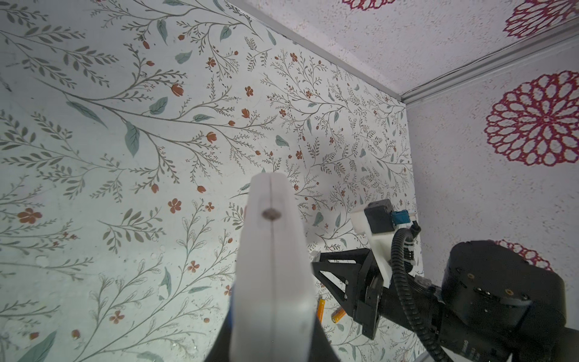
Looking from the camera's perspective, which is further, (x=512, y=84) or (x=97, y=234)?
(x=512, y=84)

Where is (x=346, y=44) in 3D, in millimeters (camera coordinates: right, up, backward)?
(188, 322, -516)

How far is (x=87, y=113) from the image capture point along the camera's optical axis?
0.752ft

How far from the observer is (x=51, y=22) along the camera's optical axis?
0.726ft

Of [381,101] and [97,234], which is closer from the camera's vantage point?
[97,234]

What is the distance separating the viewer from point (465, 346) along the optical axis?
0.201m

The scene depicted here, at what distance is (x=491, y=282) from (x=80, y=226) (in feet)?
1.271

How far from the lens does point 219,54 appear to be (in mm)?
330

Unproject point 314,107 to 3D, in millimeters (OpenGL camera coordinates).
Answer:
(92, 147, -441)

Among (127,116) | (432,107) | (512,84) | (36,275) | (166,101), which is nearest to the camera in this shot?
(36,275)

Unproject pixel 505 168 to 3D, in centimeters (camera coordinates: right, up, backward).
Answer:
(62.4, 2.8, -54.0)

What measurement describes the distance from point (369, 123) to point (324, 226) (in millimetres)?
320

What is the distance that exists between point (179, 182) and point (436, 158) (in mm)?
781

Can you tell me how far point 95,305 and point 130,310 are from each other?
3.4cm

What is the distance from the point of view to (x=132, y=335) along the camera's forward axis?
0.745 ft

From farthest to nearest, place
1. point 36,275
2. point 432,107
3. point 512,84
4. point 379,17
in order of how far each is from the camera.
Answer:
point 432,107 > point 512,84 > point 379,17 > point 36,275

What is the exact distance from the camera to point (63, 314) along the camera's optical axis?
200mm

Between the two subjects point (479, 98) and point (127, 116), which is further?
point (479, 98)

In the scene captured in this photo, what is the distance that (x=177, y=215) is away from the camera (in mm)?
267

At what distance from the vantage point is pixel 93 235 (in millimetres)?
219

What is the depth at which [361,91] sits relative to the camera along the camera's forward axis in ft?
1.816

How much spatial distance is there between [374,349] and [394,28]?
691 mm

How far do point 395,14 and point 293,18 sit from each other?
22.4cm
